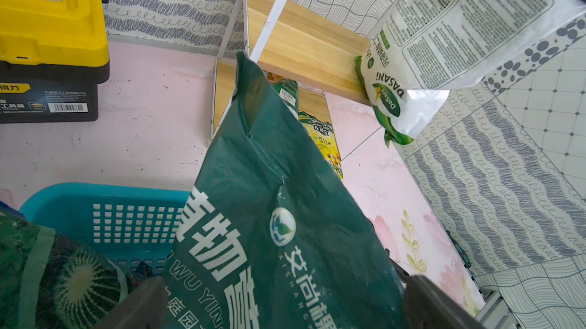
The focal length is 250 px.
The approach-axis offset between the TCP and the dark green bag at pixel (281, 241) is 3.2 centimetres.
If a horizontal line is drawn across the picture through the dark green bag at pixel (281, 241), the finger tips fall below it.
